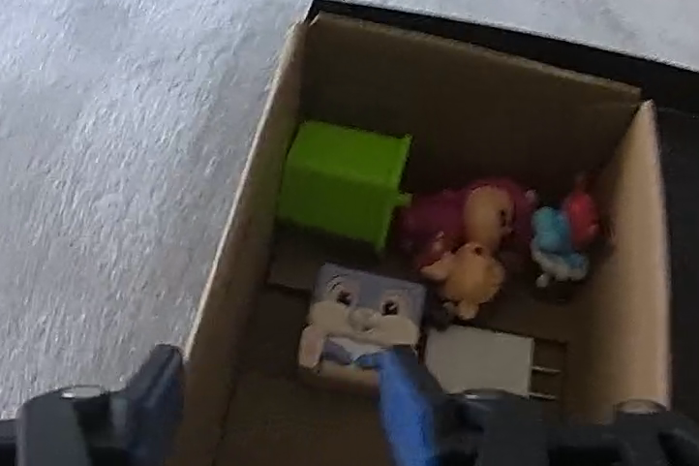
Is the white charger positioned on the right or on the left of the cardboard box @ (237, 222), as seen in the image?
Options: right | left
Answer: right
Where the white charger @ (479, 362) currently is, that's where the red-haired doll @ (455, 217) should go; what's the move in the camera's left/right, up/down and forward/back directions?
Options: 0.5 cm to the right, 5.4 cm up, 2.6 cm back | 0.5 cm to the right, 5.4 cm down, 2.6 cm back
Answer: 0.5 cm to the right, 5.4 cm down, 2.6 cm back
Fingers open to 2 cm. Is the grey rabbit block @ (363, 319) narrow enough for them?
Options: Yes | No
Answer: No
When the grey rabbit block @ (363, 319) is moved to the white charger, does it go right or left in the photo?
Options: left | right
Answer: right
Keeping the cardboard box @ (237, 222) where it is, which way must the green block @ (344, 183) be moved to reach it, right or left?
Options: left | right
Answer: left
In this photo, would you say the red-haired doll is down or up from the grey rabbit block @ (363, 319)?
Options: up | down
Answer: up
